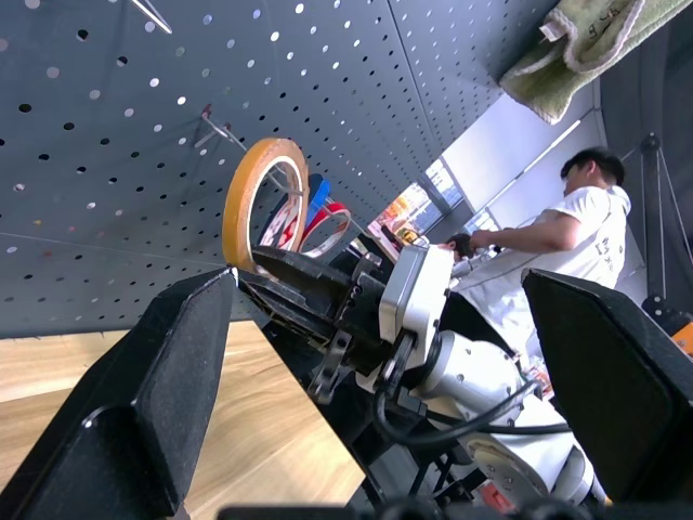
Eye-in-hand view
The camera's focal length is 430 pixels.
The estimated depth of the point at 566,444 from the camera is 28.2 cm.
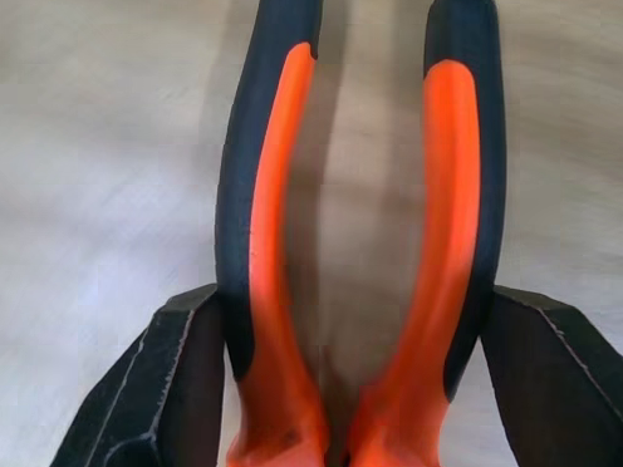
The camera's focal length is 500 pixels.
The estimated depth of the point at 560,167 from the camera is 11.3 cm.
